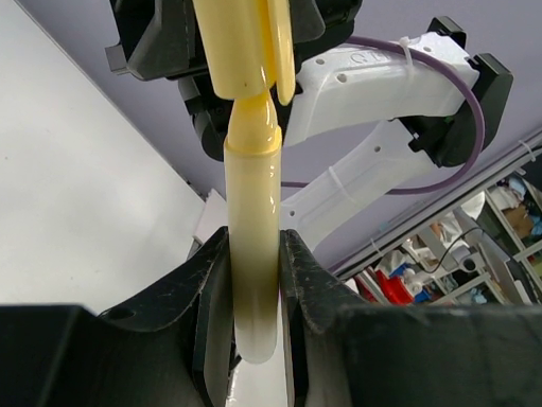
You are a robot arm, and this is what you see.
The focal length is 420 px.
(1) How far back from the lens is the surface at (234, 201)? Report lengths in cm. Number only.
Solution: 11.0
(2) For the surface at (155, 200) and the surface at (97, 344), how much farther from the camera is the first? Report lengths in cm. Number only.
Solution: 58.8
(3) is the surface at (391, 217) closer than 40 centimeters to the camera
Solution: No.
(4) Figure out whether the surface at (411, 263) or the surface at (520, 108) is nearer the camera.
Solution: surface at (520, 108)
